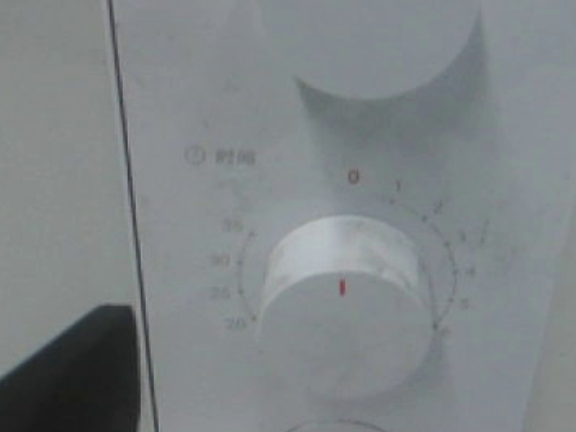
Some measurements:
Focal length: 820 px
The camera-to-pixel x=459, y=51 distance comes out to 13.3 centimetres.
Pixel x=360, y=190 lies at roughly 17.1 centimetres from the camera.
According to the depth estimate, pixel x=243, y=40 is 15.3 centimetres from the camera.
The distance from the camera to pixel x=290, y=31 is 13.4 centimetres.
